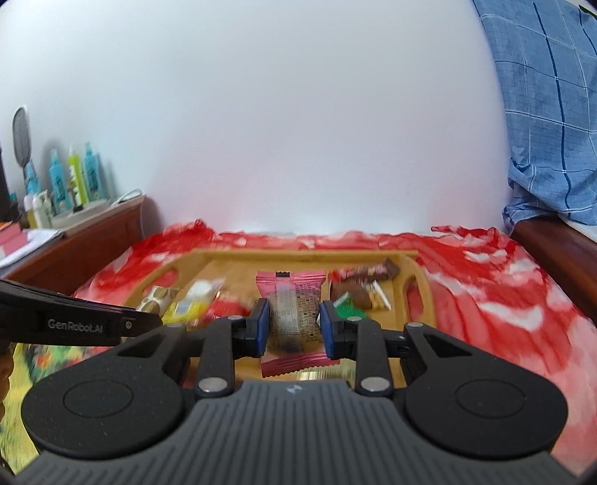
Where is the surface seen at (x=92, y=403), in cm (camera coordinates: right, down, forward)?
(-4.4, 3.6, 4.0)

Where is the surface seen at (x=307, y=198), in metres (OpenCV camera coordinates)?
(0.028, -0.089, 0.642)

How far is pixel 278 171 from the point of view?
0.633m

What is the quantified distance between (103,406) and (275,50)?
0.667 meters

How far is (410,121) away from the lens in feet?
1.724

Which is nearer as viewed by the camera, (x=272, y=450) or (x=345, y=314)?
(x=272, y=450)

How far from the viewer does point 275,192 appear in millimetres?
654

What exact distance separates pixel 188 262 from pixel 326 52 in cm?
51.2

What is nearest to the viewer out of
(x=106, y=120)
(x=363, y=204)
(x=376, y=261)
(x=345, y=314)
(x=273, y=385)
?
(x=273, y=385)

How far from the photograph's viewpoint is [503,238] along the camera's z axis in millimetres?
465

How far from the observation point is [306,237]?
0.575 m

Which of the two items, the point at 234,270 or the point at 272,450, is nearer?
the point at 272,450

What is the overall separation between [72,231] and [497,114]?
98.5 centimetres

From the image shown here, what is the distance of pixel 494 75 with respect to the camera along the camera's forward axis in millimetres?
427

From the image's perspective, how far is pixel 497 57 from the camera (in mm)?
376

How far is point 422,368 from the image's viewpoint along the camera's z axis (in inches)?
2.50

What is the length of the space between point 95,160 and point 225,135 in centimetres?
44.5

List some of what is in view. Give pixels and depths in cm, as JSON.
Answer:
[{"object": "pink snack packet", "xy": [291, 298], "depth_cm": 14.7}, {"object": "wooden cabinet", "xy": [75, 242], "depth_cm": 46.3}]
